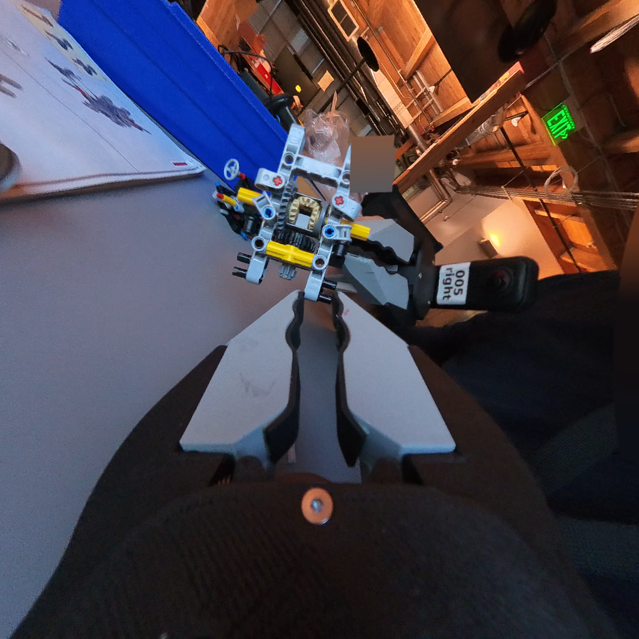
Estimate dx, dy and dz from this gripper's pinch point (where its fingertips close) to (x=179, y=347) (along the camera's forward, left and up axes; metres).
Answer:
(0.009, 0.084, -0.032)

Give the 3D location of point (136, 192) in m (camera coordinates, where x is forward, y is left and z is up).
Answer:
(0.221, 0.151, 0.104)

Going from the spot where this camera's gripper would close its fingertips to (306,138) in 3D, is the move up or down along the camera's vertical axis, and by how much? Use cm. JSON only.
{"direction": "up", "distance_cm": 45.1}

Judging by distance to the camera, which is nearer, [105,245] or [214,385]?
[214,385]

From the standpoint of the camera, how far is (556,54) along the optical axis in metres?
2.76

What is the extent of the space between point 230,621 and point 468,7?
4.76 m

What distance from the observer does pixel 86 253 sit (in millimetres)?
152

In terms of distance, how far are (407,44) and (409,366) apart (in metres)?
6.88

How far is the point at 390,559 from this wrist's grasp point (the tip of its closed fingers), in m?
0.12

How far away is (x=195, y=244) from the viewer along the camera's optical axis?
241 mm

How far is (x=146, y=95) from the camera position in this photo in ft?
1.06

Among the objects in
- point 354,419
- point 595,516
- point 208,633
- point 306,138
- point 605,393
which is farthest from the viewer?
point 306,138

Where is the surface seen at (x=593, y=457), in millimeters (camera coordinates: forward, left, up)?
(172, -176, -89)

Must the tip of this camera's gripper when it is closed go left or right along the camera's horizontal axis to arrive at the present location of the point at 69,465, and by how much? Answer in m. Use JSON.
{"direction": "left", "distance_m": 0.089}

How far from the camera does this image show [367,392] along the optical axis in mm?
77

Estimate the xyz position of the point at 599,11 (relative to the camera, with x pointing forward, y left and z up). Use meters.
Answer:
(2.343, -2.451, 2.689)

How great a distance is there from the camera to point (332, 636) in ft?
0.12

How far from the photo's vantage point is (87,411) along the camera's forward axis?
109 mm

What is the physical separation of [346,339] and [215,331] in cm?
12.7

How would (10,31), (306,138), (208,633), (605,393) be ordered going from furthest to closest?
1. (306,138)
2. (10,31)
3. (605,393)
4. (208,633)

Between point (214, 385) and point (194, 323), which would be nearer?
point (214, 385)

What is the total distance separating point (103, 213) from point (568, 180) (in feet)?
15.82

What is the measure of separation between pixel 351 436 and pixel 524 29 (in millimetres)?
4322

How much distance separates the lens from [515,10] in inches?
107.54

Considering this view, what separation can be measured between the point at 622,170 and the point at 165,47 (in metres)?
4.83

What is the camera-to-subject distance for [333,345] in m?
0.34
